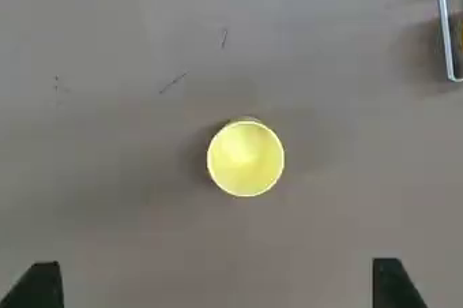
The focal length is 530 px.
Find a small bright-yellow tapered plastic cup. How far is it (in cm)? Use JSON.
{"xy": [244, 157], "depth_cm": 57.1}
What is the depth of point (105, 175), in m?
0.601
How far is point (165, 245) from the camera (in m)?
0.611
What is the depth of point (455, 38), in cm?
58.4
